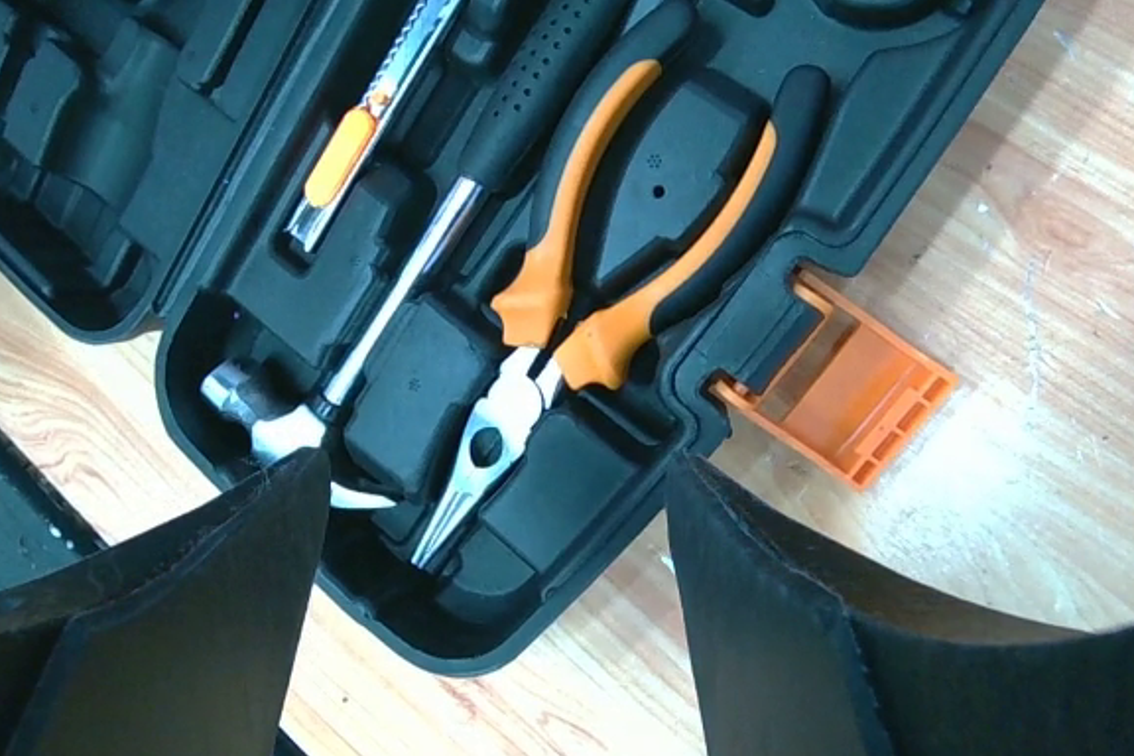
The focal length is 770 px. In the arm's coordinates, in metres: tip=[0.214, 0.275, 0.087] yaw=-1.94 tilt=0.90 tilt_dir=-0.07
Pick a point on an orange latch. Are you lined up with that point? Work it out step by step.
Orange latch: pixel (851, 412)
Spot straight below the gripper: (567, 442)
Offset right in the image ≈ 0.066 m
Offset up in the image ≈ 0.009 m
Image right, in the arm's axes = (cos(yaw), sin(yaw)) = (cos(-1.94), sin(-1.94)) = (-0.361, -0.933)
Image up, in the arm's axes = (-sin(yaw), cos(yaw)) = (0.933, -0.361)
Move = offset right × image right + offset up × image up = 0.066 × (-0.361, -0.933) + 0.009 × (0.933, -0.361) = (-0.015, -0.065) m
Target = tip + move = (0.214, 0.275) + (-0.015, -0.065) = (0.199, 0.210) m
Distance to move = √((-0.015)² + (-0.065)²) = 0.067 m
Lined up (within 0.02 m)? 0.067 ≥ 0.02, so no
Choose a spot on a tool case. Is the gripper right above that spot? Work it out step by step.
Tool case: pixel (132, 73)
Spot straight below the gripper: (567, 442)
Offset right in the image ≈ -0.143 m
Offset up in the image ≈ 0.110 m
Image right, in the arm's axes = (cos(yaw), sin(yaw)) = (cos(-1.94), sin(-1.94)) = (-0.361, -0.933)
Image up, in the arm's axes = (-sin(yaw), cos(yaw)) = (0.933, -0.361)
Move = offset right × image right + offset up × image up = -0.143 × (-0.361, -0.933) + 0.110 × (0.933, -0.361) = (0.154, 0.094) m
Target = tip + move = (0.214, 0.275) + (0.154, 0.094) = (0.368, 0.369) m
Distance to move = √(0.154² + 0.094²) = 0.180 m
Lined up (within 0.02 m)? 0.180 ≥ 0.02, so no
